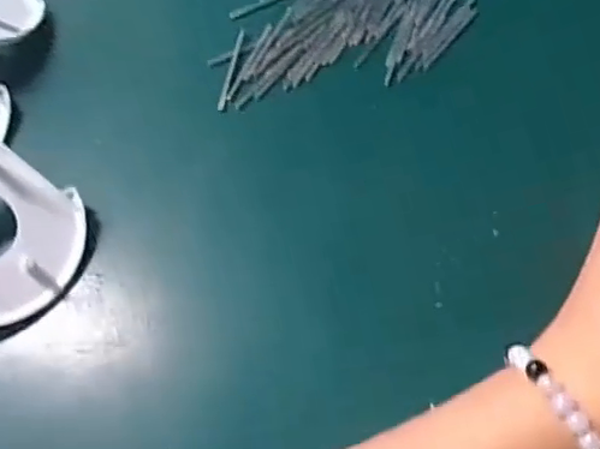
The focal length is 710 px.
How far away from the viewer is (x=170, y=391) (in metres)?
0.539

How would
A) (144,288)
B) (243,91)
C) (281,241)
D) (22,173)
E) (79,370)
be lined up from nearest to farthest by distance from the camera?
(22,173) < (243,91) < (79,370) < (144,288) < (281,241)

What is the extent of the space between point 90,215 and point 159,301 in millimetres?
268

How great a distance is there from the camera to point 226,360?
0.574 metres

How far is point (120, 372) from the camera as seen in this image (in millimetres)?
508

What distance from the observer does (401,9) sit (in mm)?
327

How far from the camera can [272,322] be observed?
59.7 cm

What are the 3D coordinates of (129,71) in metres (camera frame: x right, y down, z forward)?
(-0.106, -0.095, 0.445)

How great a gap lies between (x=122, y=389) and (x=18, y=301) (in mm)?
257

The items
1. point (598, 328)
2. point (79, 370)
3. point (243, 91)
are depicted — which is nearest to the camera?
point (598, 328)

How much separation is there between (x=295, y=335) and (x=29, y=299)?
35.8 cm

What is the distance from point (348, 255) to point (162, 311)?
16.7 cm

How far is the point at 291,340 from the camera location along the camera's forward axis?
1.982ft

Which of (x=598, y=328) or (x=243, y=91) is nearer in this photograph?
(x=598, y=328)

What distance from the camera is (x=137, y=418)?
1.685ft

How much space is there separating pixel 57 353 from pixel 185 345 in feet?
0.373

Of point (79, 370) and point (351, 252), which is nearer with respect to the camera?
point (79, 370)

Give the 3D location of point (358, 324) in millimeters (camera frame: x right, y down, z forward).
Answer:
(52, 88, 619)

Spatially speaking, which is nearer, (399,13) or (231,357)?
(399,13)

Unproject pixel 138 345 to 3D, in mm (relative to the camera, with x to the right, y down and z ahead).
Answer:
(-119, 89, 524)

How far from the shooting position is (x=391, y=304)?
24.46 inches

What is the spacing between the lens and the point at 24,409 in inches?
16.96
